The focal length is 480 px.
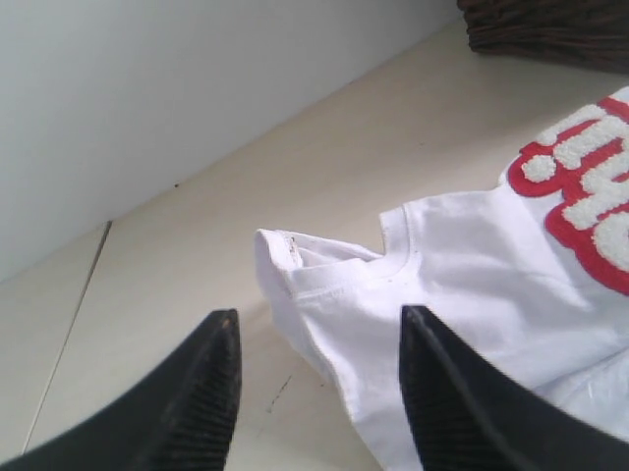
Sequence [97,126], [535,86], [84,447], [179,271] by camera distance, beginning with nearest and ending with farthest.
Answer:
[84,447]
[535,86]
[179,271]
[97,126]

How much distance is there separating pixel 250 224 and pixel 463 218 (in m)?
0.275

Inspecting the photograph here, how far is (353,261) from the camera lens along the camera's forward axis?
285 mm

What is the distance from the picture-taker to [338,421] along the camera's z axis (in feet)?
0.977

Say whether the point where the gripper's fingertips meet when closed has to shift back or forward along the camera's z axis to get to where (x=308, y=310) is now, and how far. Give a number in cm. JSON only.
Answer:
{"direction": "forward", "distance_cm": 15.6}

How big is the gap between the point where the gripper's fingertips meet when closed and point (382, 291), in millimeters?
161

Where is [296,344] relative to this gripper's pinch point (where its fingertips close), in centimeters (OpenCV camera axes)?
(-1.2, 5.0, 18.3)

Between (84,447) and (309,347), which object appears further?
(309,347)

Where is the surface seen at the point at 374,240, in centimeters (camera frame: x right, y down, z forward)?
(5.1, 2.3, 40.2)

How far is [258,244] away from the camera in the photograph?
1.088 ft

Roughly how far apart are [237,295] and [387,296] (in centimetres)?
20.4

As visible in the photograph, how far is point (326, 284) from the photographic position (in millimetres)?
276

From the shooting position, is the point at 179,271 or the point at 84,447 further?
the point at 179,271

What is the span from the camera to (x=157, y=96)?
2.024 ft

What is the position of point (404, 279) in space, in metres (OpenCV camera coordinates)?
(0.055, 0.039, 0.291)

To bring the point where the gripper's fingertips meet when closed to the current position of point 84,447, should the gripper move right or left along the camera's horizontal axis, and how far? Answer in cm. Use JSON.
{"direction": "left", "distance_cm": 3.2}

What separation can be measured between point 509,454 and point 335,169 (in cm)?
46.3

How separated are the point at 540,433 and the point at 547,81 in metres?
0.440

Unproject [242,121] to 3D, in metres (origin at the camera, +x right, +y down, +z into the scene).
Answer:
(-0.096, -0.126, 0.657)

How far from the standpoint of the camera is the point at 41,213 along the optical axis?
0.692 meters

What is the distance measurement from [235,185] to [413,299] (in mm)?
376

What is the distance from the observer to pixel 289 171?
567 millimetres

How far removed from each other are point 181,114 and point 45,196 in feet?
0.749

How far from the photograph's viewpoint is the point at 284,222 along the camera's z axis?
0.492 meters

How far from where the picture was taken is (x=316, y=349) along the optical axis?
0.273 metres

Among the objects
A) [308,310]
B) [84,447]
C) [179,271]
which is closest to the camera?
[84,447]
